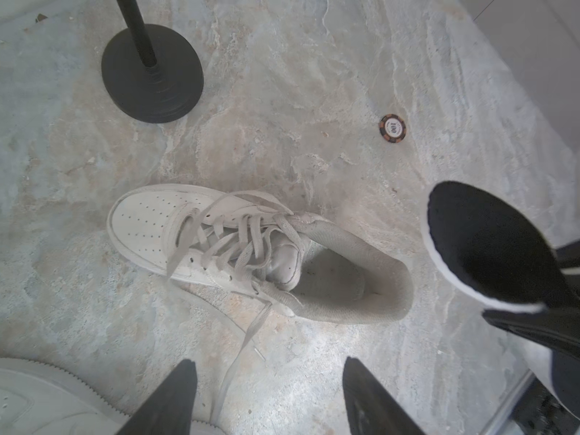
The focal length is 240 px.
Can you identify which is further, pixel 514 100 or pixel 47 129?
pixel 514 100

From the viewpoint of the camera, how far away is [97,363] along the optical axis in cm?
22.1

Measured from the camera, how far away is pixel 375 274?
0.730ft

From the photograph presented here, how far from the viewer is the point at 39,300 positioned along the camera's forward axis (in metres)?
0.22

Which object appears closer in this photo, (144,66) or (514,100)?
(144,66)

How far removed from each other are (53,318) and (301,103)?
1.171 ft

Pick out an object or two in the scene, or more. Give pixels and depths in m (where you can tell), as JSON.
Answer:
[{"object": "empty white lace-up shoe", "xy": [234, 245]}, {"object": "microphone stand", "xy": [152, 71], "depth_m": 0.274}, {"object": "loose lace", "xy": [228, 380]}, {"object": "poker chip", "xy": [392, 129], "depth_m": 0.356}]

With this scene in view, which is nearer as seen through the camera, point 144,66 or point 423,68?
point 144,66

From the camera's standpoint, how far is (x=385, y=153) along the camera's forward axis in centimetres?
34.9

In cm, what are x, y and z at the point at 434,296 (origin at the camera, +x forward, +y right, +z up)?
(32.8, 18.6, -9.7)

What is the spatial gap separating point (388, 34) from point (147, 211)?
408mm

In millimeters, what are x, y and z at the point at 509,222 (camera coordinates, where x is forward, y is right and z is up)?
(167, 140, -3)

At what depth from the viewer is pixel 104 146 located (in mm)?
257

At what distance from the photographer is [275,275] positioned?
0.18 meters

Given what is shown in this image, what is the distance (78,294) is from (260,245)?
0.20 meters

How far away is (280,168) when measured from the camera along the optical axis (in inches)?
12.02

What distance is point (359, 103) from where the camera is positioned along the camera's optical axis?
0.35 m

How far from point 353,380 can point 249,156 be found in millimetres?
257
